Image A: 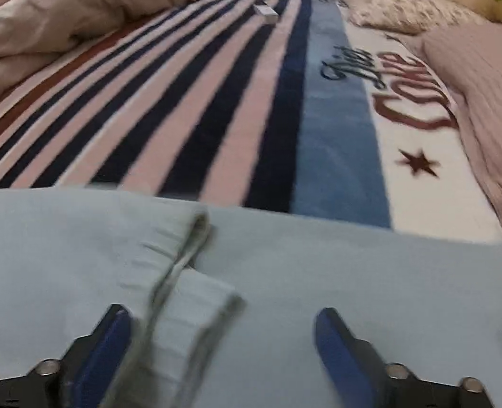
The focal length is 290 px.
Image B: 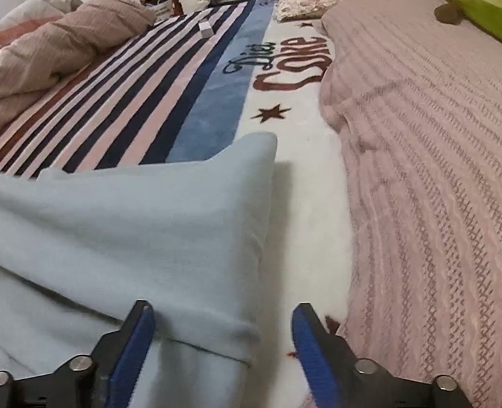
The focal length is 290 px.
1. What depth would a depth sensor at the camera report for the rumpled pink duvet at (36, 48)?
545 millimetres
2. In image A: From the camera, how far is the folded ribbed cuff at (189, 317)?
127 millimetres
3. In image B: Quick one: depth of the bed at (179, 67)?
489 millimetres
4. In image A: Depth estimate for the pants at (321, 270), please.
148 millimetres
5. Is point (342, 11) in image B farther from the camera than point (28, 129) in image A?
yes
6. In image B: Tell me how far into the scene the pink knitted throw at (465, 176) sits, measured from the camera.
103 millimetres
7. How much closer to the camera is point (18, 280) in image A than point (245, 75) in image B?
249 millimetres
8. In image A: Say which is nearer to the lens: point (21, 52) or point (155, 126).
point (155, 126)
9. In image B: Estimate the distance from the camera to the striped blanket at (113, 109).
422 millimetres
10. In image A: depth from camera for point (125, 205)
172 millimetres
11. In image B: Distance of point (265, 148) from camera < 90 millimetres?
no
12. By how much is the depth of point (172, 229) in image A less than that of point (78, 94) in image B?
398 millimetres
